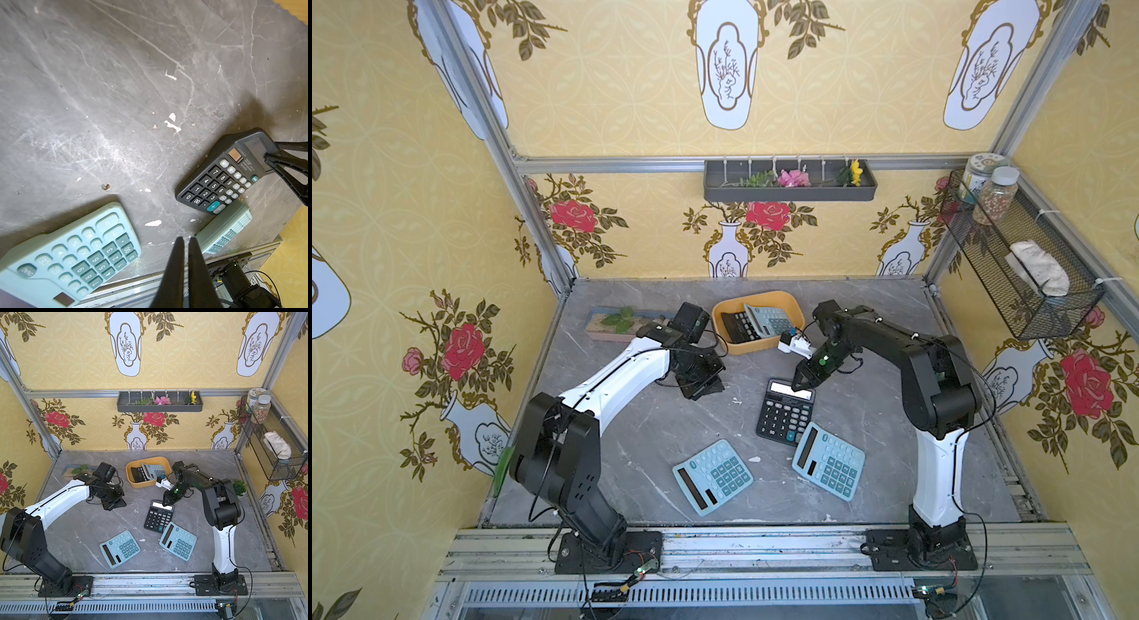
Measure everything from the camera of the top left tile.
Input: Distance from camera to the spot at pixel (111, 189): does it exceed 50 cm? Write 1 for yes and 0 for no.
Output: 0
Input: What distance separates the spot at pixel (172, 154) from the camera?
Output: 21.3 cm
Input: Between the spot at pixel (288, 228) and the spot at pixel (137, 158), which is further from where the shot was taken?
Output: the spot at pixel (288, 228)
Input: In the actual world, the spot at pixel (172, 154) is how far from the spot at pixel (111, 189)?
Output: 8.0 cm
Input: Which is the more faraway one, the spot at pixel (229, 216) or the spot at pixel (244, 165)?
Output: the spot at pixel (229, 216)
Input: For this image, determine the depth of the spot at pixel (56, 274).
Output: 21.0 cm
